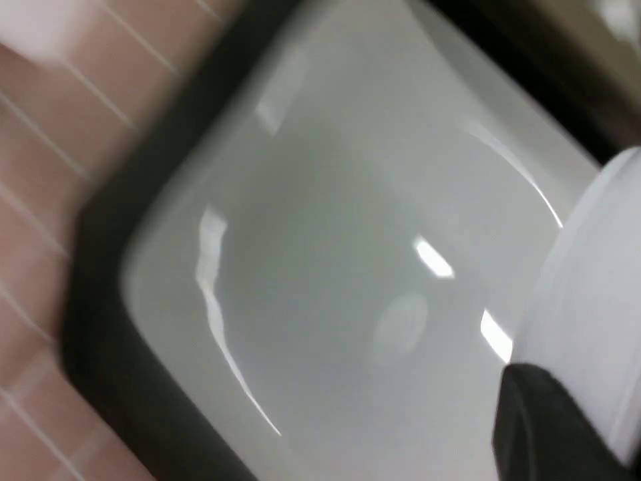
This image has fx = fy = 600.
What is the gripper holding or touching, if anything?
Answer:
The black part at the lower right seems to be against a smooth white object with a curved edge, though it isn't clear what that object is.
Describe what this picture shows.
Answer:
A close, partly blurry view of a glossy pale grey surface with a dark border, with reddish tiles on the left and a white curved object by a black part on the right.
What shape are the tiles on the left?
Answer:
Rectangular, with straight pale lines between them
How far back from the lens is the tray at pixel (93, 281) (mm)?
Answer:
334 mm
Would you say the spot at pixel (326, 266) sits under 190 mm away from the camera? Write 1 for yes and 0 for no.
Answer:
0
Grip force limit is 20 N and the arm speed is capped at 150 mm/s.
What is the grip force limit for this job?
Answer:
20 N
What distance is there between the point at (238, 174) and the point at (456, 297) (mm)?
Answer:
138 mm
How far does the tray at pixel (93, 281) sit from the spot at pixel (640, 266) (mm)?
Answer:
296 mm
